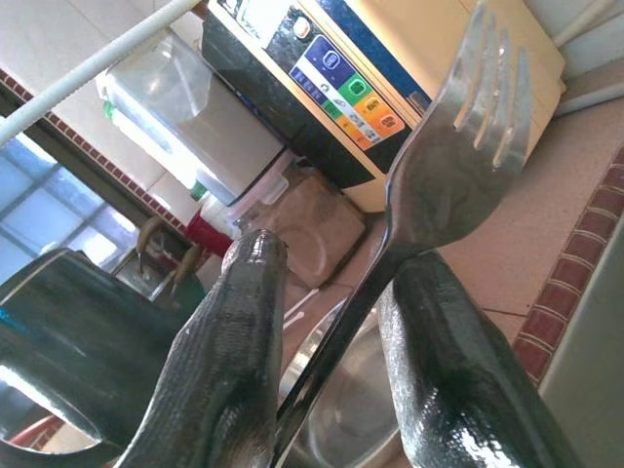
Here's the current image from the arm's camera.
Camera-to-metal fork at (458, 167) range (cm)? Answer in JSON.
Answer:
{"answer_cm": 9.2}
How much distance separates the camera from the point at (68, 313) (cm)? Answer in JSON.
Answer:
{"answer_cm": 41.7}
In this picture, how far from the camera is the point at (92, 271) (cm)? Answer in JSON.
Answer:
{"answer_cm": 44.8}
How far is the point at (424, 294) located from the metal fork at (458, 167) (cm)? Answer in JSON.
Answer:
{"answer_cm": 3.7}
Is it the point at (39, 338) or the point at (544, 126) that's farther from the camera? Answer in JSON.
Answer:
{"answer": "point at (39, 338)"}
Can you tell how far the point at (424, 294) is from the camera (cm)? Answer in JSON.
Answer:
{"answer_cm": 7.2}
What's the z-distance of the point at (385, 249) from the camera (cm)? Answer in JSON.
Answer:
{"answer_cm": 8.4}
